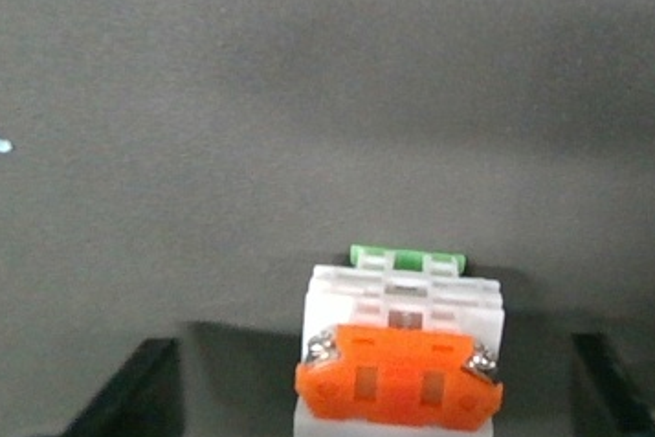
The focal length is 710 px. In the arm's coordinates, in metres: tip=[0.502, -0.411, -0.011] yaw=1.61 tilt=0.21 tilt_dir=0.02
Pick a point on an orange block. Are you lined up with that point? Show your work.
Orange block: pixel (393, 377)
Going straight down, the gripper lands at: (379, 387)
Error right in the image ≈ 0.006 m
Error up in the image ≈ 0.028 m
Image right, in the arm's axes = (cos(yaw), sin(yaw)) = (cos(1.61), sin(1.61)) = (-0.039, 0.999)
Image up, in the arm's axes = (-sin(yaw), cos(yaw)) = (-0.999, -0.039)
Move = error right × image right + error up × image up = 0.006 × (-0.039, 0.999) + 0.028 × (-0.999, -0.039) = (-0.028, 0.005) m
Target = tip + move = (0.502, -0.411) + (-0.028, 0.005) = (0.474, -0.406) m
Length of the move = √((-0.028)² + 0.005²) = 0.028 m
Lined up (within 0.02 m)? 0.028 ≥ 0.02, so no
